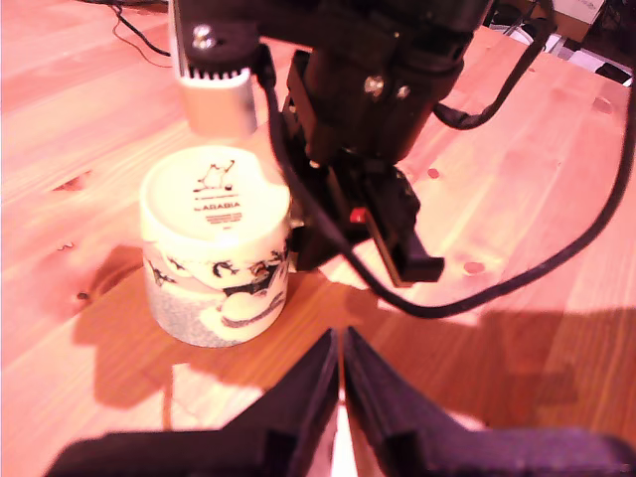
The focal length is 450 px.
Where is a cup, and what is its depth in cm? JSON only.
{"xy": [215, 204], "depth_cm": 21.5}
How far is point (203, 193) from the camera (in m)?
0.218
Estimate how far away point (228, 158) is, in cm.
23.7
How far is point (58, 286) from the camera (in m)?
0.261
